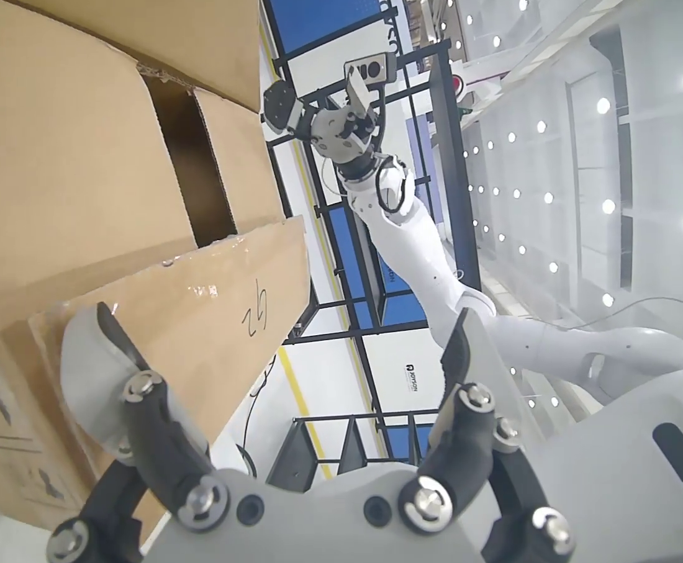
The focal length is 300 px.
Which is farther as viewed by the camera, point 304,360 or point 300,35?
point 300,35

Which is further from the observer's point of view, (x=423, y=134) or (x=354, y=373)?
(x=354, y=373)

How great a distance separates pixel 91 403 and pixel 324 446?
232.8cm

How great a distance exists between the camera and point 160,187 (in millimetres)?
165

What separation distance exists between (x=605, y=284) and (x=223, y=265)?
5889 mm

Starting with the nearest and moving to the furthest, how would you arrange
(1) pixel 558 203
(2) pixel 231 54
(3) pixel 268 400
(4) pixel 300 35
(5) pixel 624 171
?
1. (2) pixel 231 54
2. (3) pixel 268 400
3. (4) pixel 300 35
4. (5) pixel 624 171
5. (1) pixel 558 203

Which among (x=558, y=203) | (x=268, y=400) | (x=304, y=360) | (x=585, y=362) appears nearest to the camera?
(x=585, y=362)

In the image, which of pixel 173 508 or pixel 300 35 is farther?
pixel 300 35

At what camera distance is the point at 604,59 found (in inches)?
150.29

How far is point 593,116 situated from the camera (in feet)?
13.51

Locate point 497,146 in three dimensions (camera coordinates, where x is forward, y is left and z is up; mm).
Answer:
(5415, -2709, 2337)

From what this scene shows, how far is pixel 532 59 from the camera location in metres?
4.16

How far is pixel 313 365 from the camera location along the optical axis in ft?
7.62

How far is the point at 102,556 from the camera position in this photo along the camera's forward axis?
0.06m

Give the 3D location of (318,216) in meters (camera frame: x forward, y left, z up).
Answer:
(3.208, 0.250, 0.692)

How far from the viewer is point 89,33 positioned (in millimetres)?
133

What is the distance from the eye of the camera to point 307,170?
3.02 metres

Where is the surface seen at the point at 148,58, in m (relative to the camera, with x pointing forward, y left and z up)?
(0.173, 0.118, 0.138)

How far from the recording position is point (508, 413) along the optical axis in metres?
0.08

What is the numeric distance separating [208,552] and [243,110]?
13.70 inches

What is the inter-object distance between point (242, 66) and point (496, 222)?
6.27 metres

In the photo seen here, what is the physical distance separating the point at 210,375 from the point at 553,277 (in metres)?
6.14

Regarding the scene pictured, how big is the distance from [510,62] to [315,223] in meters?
3.78
